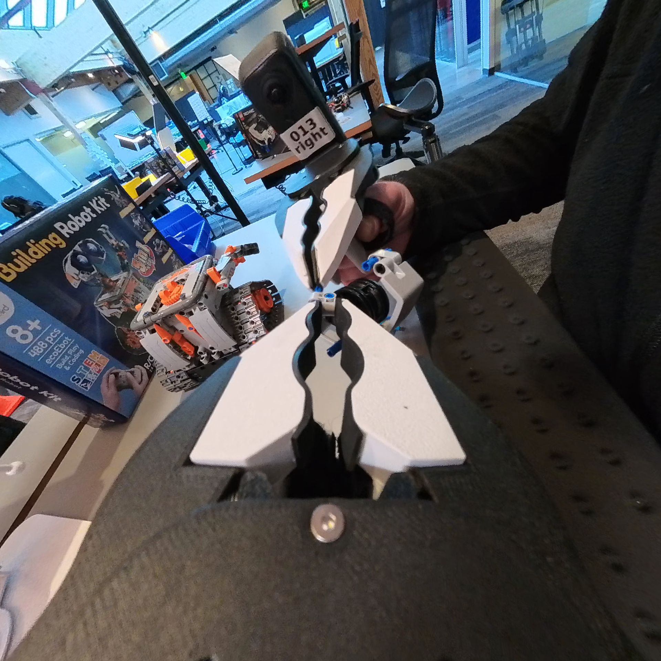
> From this vantage point, how far off is pixel [222, 150]? Use a full sentence.
Pixel [222, 150] lies at roughly 4.94m from the camera.
> Which object has the greater depth, pixel [430, 412] or pixel [631, 409]? Use a full sentence.
When pixel [430, 412] and pixel [631, 409] are compared by camera distance, the farther is pixel [631, 409].
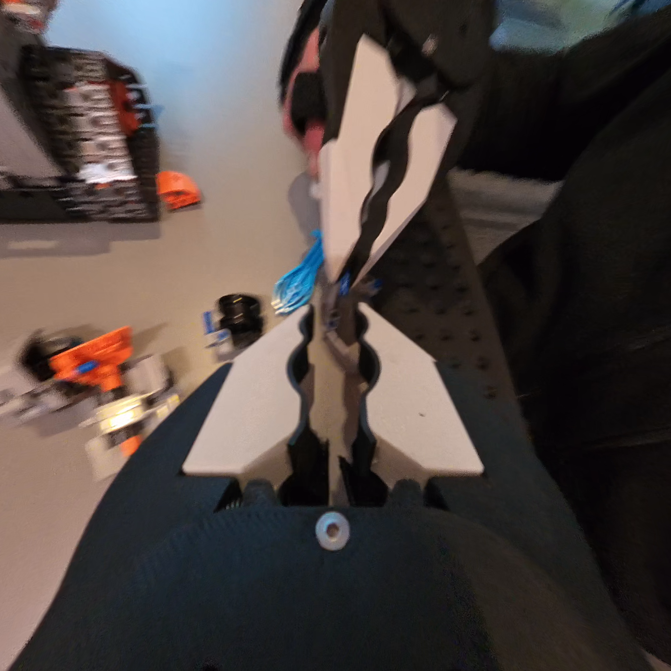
> From this vantage point, how far off is pixel [434, 224]? Use a full sentence.
Pixel [434, 224] lies at roughly 0.25m from the camera.
> Which object has the greater depth, pixel [95, 200] or pixel [463, 210]? Use a full sentence.
When pixel [95, 200] and pixel [463, 210] are compared by camera distance, the farther is pixel [463, 210].
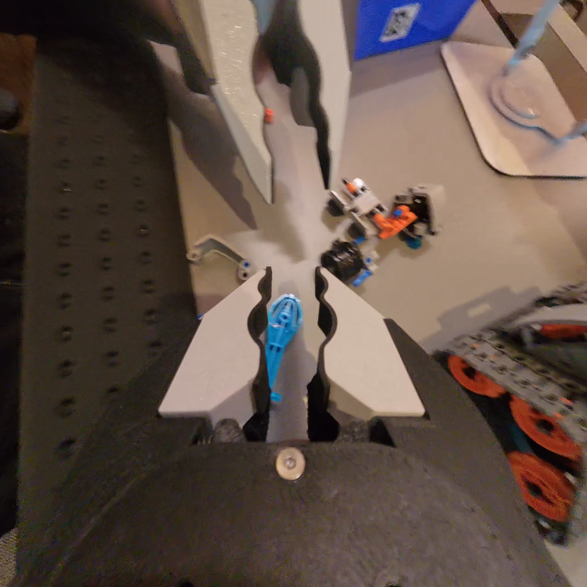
> From this vantage point, how far off is pixel [173, 272]? Use a full sentence.
Pixel [173, 272] lies at roughly 0.18m from the camera.
> Which object has the greater depth, pixel [111, 231] or pixel [68, 6]? Use a full sentence.
When pixel [111, 231] and pixel [68, 6] are compared by camera distance, the farther is pixel [68, 6].
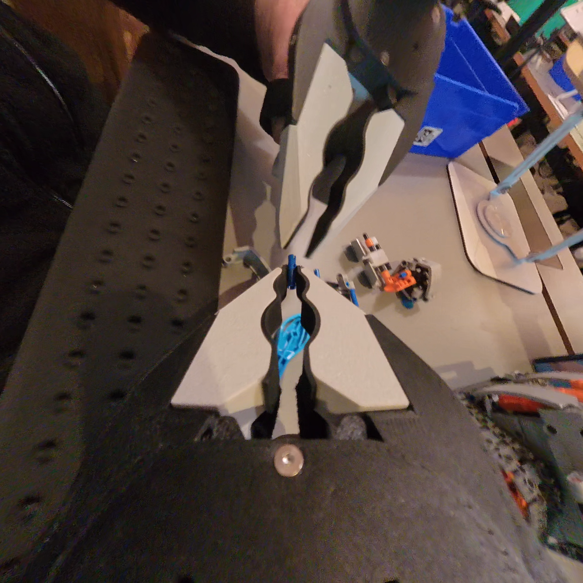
> From this vantage point, how far off is pixel [491, 330]? Use a full sentence.
Pixel [491, 330] lies at roughly 0.31m from the camera.
> Which object has the greater depth, pixel [297, 329] or pixel [242, 96]? Use a full sentence.
When pixel [297, 329] and pixel [242, 96] are compared by camera distance, the farther is pixel [242, 96].
